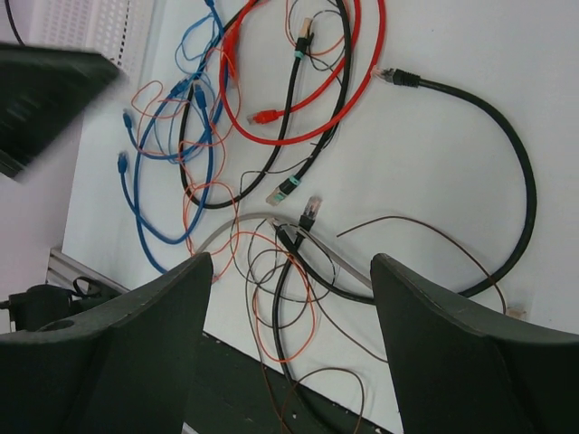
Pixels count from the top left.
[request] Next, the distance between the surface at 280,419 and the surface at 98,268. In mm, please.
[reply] about 446 mm
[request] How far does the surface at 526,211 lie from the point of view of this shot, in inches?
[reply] about 10.0 in
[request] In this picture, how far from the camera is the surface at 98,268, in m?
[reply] about 0.629 m
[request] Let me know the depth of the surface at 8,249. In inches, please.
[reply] about 27.4 in
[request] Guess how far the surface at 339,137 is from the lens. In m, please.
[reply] about 0.357 m
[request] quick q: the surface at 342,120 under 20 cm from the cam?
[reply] no
